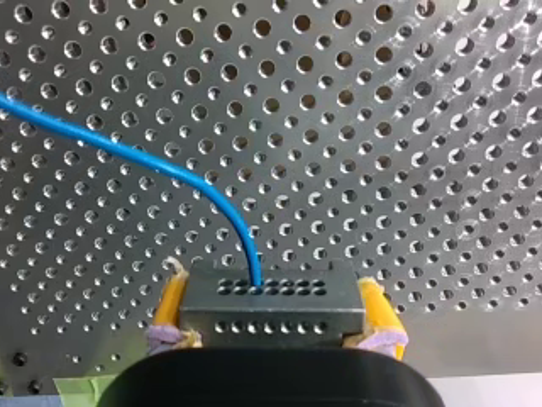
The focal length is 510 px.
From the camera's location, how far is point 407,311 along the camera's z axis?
346 mm

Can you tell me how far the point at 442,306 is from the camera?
34.3cm

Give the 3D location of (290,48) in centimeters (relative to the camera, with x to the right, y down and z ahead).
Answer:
(1.0, -8.0, 26.7)

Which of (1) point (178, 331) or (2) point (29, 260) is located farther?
(2) point (29, 260)

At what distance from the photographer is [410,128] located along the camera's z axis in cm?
28.3

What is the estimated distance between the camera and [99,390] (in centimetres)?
39.6

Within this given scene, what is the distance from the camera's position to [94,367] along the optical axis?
38.5 cm

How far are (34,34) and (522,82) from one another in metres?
0.26

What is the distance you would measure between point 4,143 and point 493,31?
27.3cm

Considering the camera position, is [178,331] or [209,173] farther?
[209,173]

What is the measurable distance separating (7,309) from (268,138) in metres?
0.23

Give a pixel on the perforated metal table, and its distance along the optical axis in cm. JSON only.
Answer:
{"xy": [454, 153], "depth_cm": 29.5}

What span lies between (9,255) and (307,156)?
0.21 meters

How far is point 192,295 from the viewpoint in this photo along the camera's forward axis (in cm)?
11.6

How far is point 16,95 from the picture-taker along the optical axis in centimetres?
28.8

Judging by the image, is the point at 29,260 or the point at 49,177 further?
the point at 29,260

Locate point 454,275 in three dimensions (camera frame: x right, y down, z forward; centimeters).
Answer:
(11.9, 4.7, 33.0)

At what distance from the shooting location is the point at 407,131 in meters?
0.28
